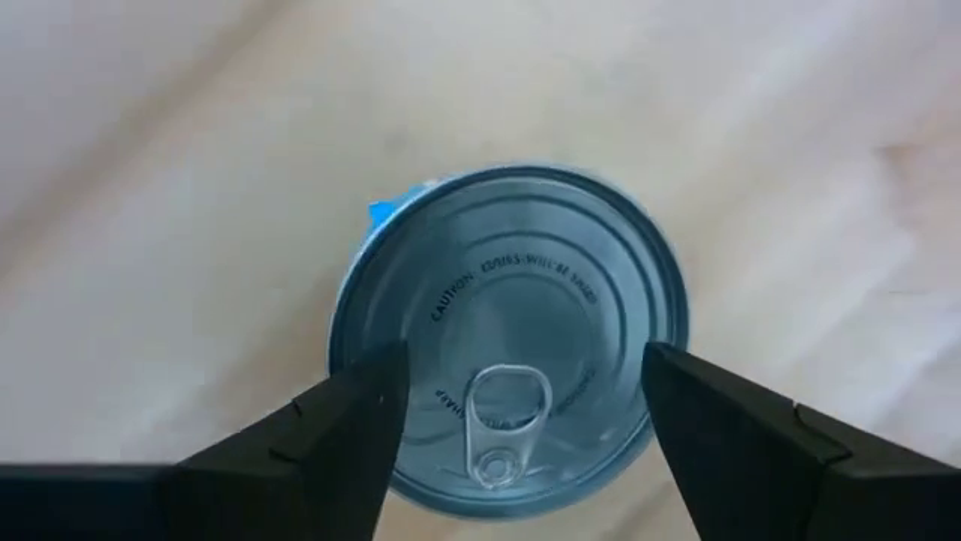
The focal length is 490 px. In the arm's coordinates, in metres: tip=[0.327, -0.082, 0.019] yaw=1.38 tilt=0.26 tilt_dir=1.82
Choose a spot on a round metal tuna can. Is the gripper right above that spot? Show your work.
Round metal tuna can: at (515, 272)
Going straight down, the gripper lands at: (529, 360)
Gap right in the image ≈ -0.003 m
Gap up in the image ≈ 0.021 m
Image right, in the arm's axes = (cos(yaw), sin(yaw)) = (cos(1.38), sin(1.38)) = (0.190, 0.982)
Image up, in the arm's axes = (-sin(yaw), cos(yaw)) = (-0.982, 0.190)
Move = gap right · image right + gap up · image up = -0.003 · (0.190, 0.982) + 0.021 · (-0.982, 0.190) = (-0.021, 0.001) m
Target = tip + move = (0.327, -0.082) + (-0.021, 0.001) = (0.306, -0.081) m
Length of the move = √((-0.021)² + 0.001²) = 0.021 m
Lined up (within 0.02 m)? 0.021 ≥ 0.02, so no
